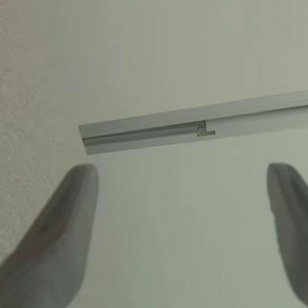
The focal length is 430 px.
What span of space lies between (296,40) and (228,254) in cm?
46.4

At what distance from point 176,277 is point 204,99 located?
41.7cm

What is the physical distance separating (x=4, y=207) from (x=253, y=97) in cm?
54.6

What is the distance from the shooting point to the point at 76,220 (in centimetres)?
8.8

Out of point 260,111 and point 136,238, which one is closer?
point 260,111

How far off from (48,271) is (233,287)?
0.94 meters

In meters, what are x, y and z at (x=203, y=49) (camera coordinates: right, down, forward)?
(0.080, -0.172, 0.695)

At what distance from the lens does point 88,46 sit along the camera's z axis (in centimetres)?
71.1

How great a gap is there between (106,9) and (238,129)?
0.30 m

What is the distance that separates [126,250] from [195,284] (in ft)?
0.57

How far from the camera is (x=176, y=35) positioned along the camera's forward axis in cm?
68.6

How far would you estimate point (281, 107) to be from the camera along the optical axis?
0.72 meters

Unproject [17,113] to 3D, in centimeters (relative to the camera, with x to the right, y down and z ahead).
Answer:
(-9.4, -2.9, 30.3)

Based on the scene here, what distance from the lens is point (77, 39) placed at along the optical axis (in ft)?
2.32

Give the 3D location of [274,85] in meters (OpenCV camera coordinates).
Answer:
(0.204, -0.117, 0.716)

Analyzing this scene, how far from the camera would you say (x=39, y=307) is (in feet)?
0.24

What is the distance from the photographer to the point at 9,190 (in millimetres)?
280

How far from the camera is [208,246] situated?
901mm

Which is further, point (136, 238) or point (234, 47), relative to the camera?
point (136, 238)

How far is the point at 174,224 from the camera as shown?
88.2cm
